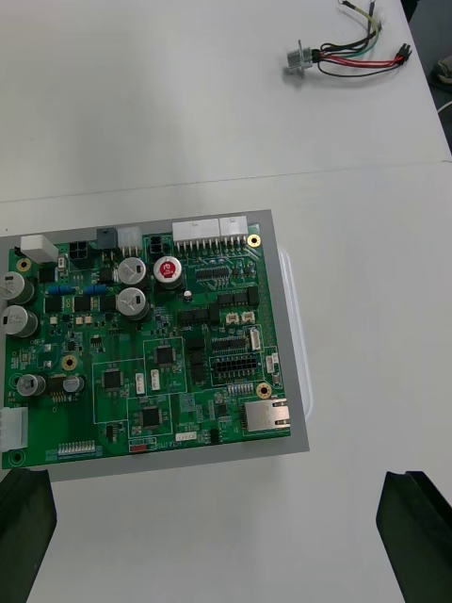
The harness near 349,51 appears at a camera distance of 0.487m.
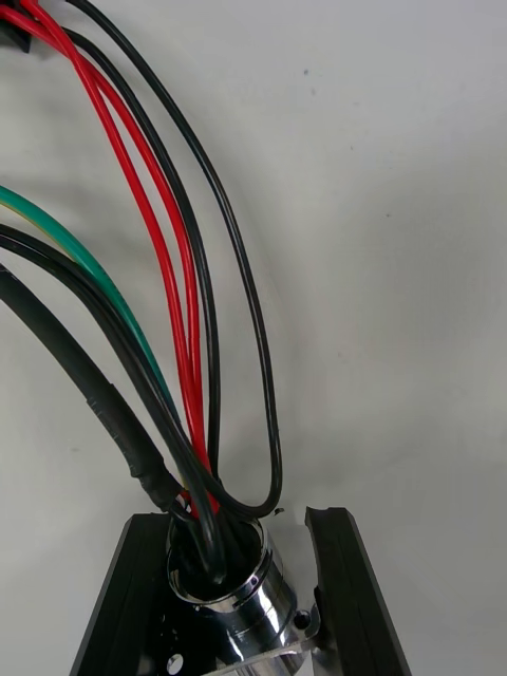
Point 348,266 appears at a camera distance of 0.101m.
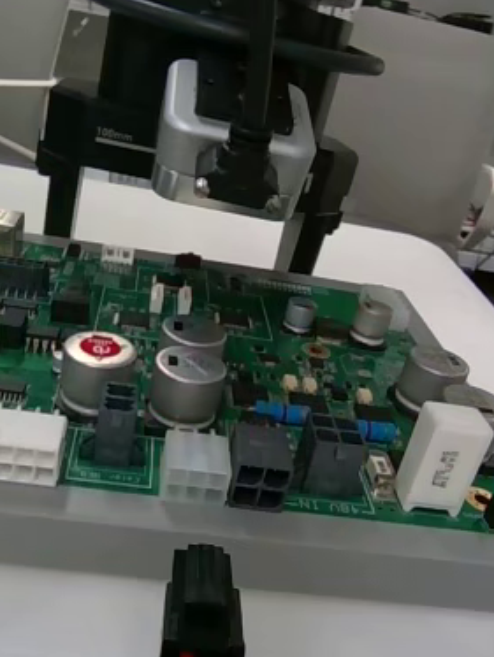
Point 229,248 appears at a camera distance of 0.713m.
